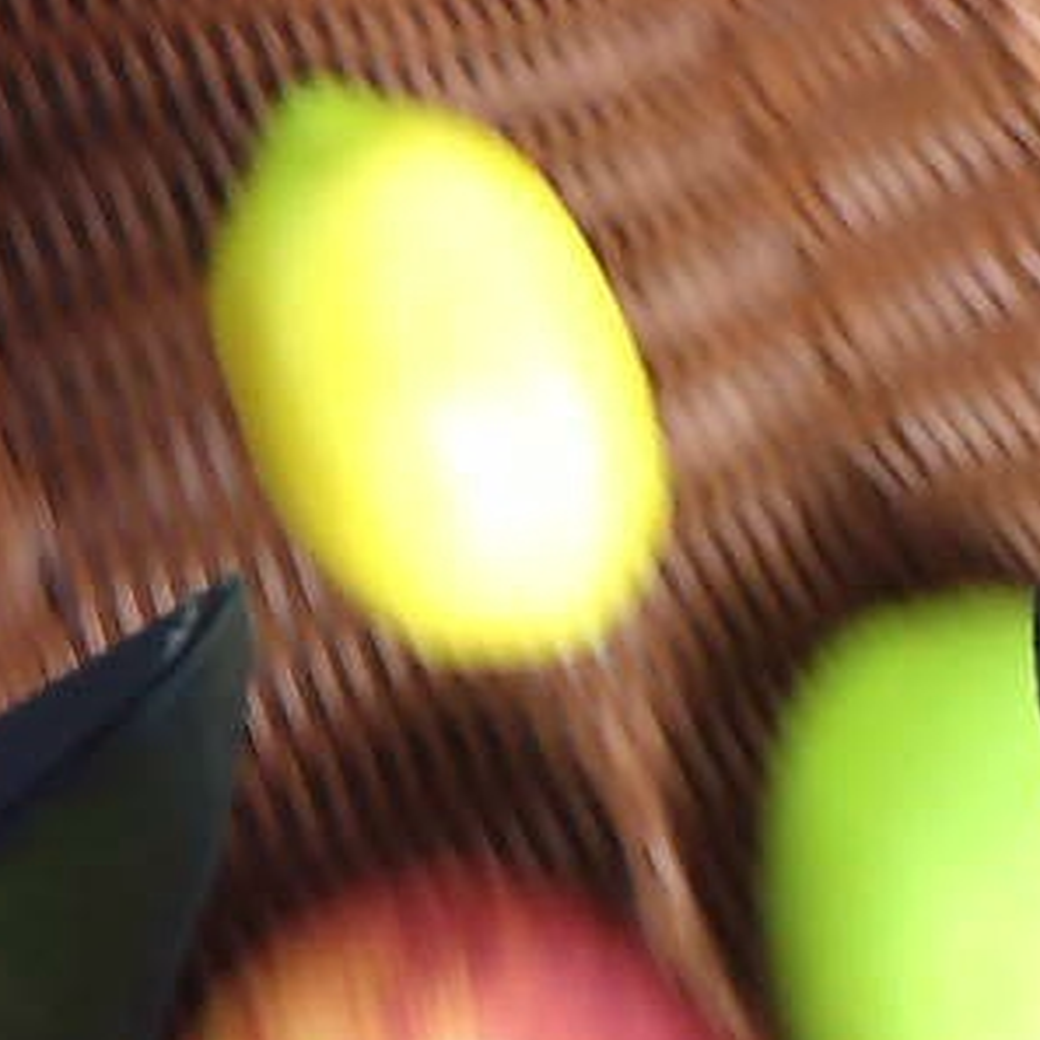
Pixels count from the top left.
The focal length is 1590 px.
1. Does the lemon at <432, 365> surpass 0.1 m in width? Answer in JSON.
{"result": false}
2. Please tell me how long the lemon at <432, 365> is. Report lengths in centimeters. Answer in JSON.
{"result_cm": 8.2}
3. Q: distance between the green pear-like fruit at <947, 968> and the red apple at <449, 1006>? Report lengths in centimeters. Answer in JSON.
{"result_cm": 5.9}
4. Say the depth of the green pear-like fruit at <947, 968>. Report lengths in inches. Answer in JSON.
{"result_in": 7.4}
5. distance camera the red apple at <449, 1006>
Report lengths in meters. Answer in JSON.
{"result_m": 0.173}
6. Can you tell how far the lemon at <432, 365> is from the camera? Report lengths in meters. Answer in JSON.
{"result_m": 0.199}
